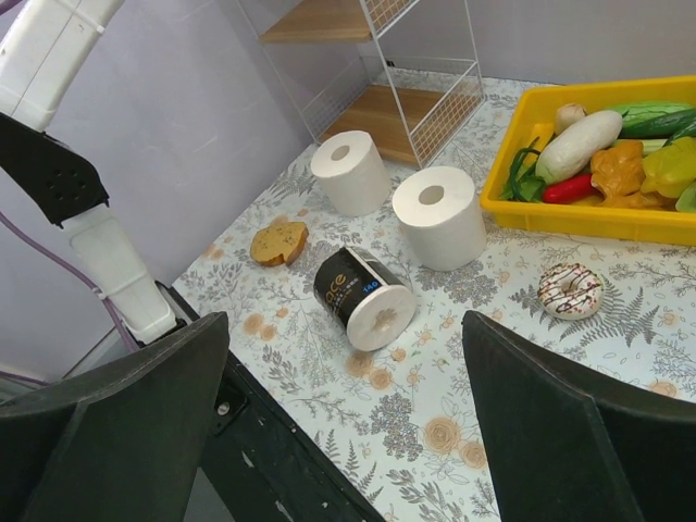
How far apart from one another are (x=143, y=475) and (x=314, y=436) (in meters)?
0.49

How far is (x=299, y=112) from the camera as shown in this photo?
92.0 centimetres

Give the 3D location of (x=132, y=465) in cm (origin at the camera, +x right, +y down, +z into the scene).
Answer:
(-4.3, 4.0, 8.3)

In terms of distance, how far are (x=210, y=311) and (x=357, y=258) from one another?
34.2 centimetres

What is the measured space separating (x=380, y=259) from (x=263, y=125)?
43.6 cm

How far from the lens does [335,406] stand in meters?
0.56

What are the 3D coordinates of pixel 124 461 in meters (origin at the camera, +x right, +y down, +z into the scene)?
(-0.043, 0.037, 0.080)

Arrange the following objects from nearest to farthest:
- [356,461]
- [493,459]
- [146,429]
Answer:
[146,429] → [493,459] → [356,461]

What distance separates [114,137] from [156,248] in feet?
0.73

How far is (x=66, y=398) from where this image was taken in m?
0.07

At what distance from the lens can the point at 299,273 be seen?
28.63 inches

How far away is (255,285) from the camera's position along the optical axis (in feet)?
2.49

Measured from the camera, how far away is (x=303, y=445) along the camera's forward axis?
21.46 inches

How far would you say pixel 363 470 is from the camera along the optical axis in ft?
1.62

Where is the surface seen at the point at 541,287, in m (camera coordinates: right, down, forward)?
(0.229, 0.026, 0.505)

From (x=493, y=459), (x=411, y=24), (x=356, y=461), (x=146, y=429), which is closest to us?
(x=146, y=429)

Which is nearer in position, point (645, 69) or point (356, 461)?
point (356, 461)

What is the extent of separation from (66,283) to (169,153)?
0.30 metres

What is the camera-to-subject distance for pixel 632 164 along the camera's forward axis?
0.53 metres

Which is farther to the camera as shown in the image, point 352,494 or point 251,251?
point 251,251

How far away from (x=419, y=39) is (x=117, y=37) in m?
0.58

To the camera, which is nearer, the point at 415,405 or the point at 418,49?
the point at 415,405

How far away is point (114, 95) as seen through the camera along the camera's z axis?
70.7 cm
